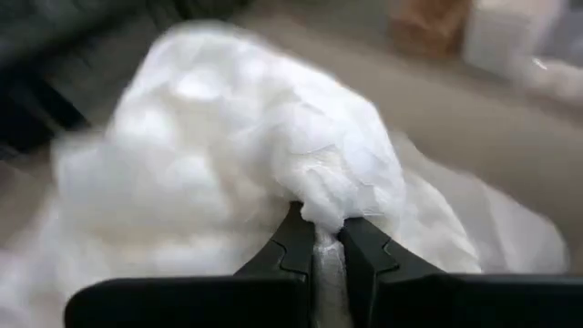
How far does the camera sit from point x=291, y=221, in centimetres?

8.7

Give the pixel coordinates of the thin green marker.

No thin green marker visible.

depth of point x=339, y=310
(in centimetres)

8.0

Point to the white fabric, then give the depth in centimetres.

x=324, y=216, 8.6 cm

